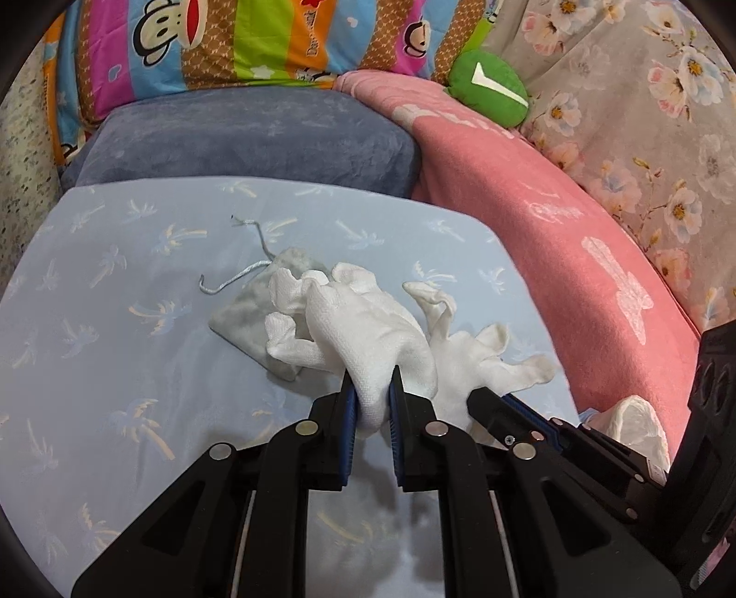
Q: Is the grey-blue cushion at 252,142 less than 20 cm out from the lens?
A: Nope.
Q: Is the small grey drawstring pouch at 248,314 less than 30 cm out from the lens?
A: Yep.
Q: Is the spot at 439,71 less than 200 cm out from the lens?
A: Yep.
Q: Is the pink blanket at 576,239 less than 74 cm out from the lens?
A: Yep.
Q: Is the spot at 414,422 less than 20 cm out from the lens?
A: Yep.
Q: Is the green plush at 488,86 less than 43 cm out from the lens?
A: Nope.
